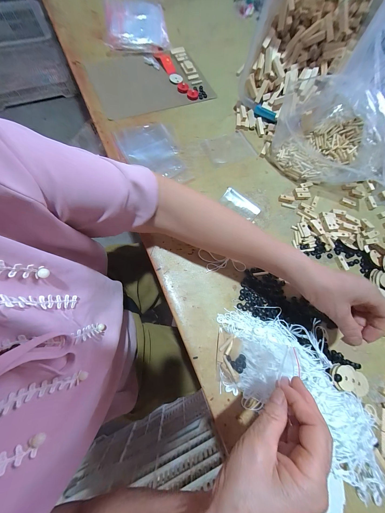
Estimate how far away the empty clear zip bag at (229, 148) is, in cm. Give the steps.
Opposite edges: (206, 155), (250, 143)
Real span ≈ 10.8 cm
Apparent span = √((250 − 206)² + (155 − 143)²) = 46 px
Focal length ≈ 190 px
Distance = focal length × real span / apparent span = 190 × 10.8 / 46 = 44.6 cm
